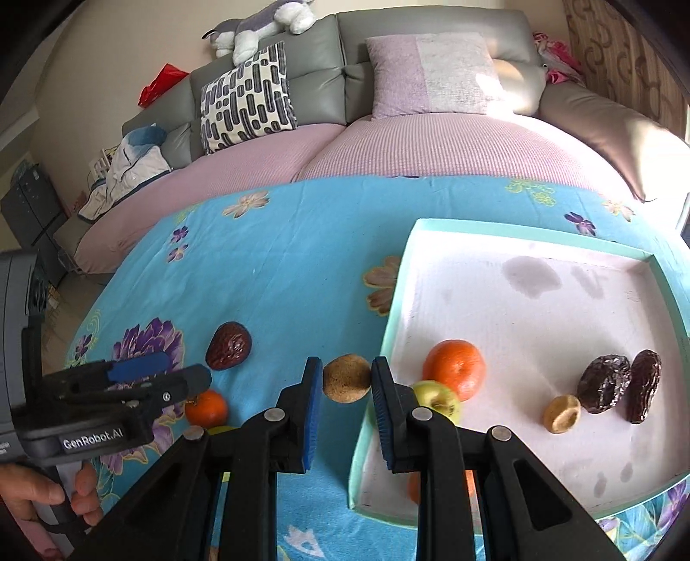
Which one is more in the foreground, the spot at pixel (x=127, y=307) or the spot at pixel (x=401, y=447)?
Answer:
The spot at pixel (x=401, y=447).
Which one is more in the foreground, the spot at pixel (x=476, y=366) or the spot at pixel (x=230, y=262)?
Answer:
The spot at pixel (x=476, y=366).
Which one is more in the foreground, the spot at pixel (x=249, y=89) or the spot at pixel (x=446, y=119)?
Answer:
The spot at pixel (x=446, y=119).
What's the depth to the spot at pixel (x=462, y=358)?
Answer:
0.136 m.
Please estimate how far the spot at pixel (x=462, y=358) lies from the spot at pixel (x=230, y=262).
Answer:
0.282 m.
